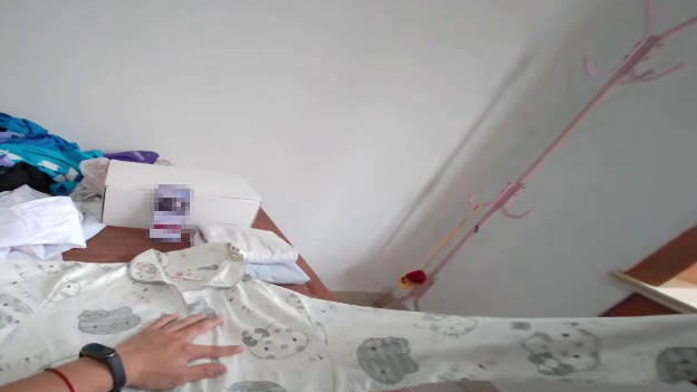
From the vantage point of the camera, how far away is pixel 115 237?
1.901ft

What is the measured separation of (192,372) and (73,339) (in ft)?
0.53

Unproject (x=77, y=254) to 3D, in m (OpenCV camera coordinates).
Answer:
(-0.448, 0.127, 0.469)

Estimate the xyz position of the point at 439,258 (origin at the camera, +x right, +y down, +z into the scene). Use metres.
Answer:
(0.334, 0.342, 1.620)

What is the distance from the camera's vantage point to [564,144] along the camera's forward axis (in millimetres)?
1496

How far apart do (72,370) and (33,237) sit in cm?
34.4

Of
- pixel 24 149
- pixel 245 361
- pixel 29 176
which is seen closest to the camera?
pixel 245 361

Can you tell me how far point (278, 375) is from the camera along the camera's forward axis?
411mm

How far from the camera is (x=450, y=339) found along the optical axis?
0.48 meters

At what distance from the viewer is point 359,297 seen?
1.81 m

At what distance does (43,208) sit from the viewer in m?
0.48

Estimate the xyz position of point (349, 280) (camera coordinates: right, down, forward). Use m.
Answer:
(0.008, 0.529, 1.721)

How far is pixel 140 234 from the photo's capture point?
2.075ft

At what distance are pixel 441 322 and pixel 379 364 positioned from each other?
12.7cm

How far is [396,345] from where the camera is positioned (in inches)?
18.46

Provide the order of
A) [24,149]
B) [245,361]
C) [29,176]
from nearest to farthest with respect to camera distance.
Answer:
[245,361] → [29,176] → [24,149]

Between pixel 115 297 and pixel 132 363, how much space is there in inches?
6.77

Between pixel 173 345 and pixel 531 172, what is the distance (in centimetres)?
142.8

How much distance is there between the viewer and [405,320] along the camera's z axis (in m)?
0.53

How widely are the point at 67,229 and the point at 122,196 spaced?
0.479ft

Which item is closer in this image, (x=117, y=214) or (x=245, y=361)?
(x=245, y=361)
